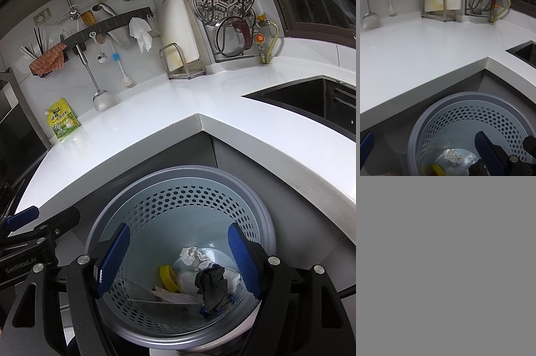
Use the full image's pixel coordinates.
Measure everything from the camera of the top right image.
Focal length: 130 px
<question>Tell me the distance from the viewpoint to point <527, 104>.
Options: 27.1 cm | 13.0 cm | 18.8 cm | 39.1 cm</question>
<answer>27.1 cm</answer>
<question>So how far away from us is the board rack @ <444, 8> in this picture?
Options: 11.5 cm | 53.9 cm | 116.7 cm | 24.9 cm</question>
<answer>53.9 cm</answer>
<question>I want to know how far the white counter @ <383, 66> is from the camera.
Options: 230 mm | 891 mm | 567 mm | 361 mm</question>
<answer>230 mm</answer>
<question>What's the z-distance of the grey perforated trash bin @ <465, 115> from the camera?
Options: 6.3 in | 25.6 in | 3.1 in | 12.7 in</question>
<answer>12.7 in</answer>
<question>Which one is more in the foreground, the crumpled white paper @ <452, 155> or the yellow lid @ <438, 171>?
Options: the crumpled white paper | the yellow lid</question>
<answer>the yellow lid</answer>
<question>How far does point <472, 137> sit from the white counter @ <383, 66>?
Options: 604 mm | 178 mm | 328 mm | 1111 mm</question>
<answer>328 mm</answer>
